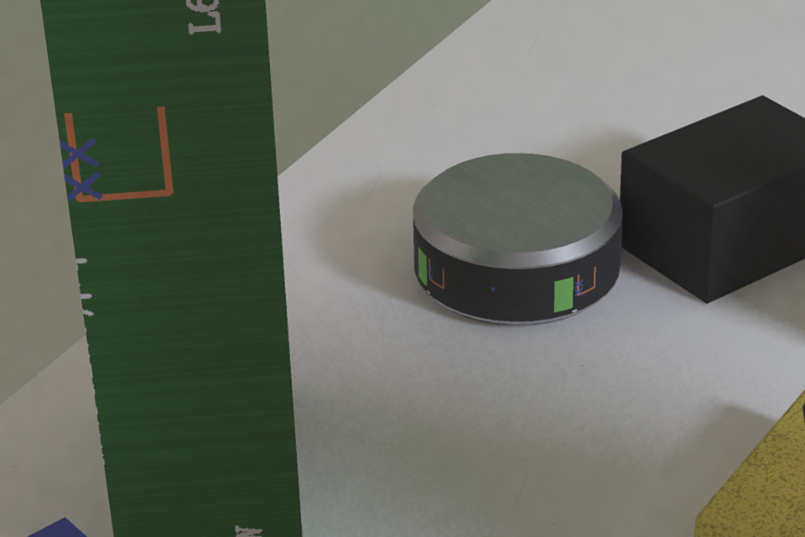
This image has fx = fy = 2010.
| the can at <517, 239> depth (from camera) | 0.790 m |
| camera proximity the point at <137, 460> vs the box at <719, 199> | the point at <137, 460> |
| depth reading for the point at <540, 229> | 0.795 m |
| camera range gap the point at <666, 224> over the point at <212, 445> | 0.279 m |
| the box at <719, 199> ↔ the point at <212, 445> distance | 0.316 m |
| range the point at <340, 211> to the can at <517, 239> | 0.114 m |
